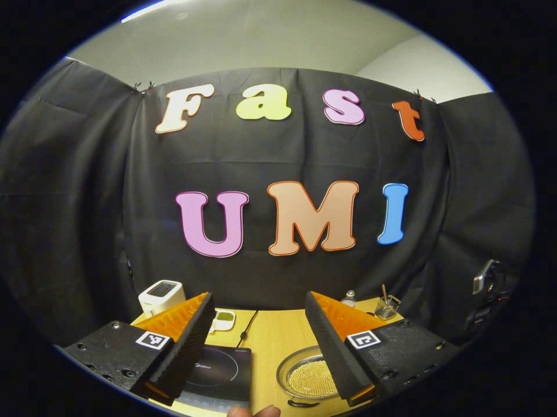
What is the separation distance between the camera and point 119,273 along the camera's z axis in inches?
21.92

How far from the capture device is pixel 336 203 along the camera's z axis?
639 mm

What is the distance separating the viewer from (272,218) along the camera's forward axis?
647 mm

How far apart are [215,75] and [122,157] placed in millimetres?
631

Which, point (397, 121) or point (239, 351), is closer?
point (239, 351)

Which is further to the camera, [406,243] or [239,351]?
[406,243]

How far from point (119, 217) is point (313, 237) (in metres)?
0.831

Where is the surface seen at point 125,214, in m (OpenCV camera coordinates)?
(-0.685, 0.024, 0.623)

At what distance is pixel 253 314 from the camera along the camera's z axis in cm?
66.2

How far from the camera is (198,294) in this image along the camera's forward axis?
68.8 cm

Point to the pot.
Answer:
(303,378)

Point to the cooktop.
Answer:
(220, 373)

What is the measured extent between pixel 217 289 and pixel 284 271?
11.73 inches

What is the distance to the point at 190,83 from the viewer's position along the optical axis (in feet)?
2.074

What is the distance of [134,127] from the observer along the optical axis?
629mm

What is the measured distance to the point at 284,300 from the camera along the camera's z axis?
2.301 ft

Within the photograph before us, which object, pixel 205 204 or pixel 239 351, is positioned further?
pixel 205 204

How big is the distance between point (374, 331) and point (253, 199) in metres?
0.600

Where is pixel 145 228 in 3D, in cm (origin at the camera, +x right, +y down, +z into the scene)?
(-58.0, 9.8, 65.5)
